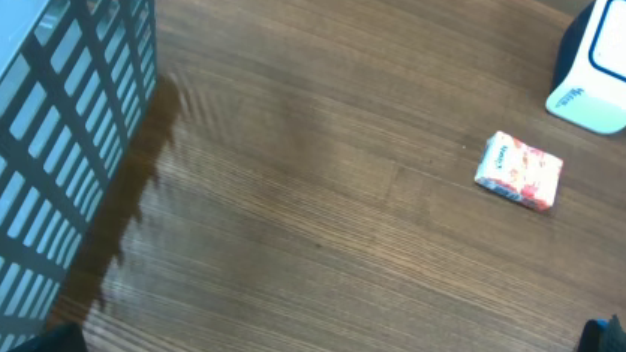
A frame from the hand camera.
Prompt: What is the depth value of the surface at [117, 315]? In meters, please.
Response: 0.39 m

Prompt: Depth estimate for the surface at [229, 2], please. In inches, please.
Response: 20 in

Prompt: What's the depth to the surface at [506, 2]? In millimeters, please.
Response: 568 mm

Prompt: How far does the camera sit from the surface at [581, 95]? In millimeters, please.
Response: 481 mm

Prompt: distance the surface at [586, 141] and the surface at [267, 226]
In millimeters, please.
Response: 359 mm

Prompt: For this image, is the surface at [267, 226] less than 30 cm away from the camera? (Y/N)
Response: N

